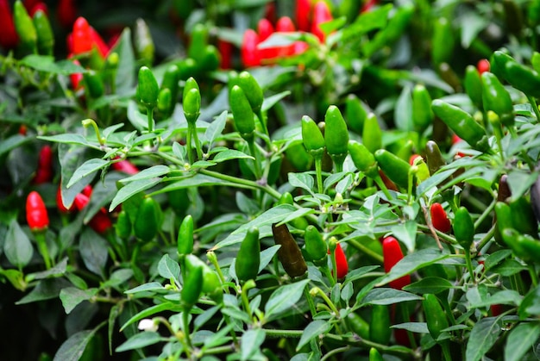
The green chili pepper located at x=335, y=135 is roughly 11 millimetres across.
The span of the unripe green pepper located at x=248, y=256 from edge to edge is 10 millimetres.
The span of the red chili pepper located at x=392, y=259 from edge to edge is 9 millimetres.
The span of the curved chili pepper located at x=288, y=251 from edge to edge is 11 millimetres.
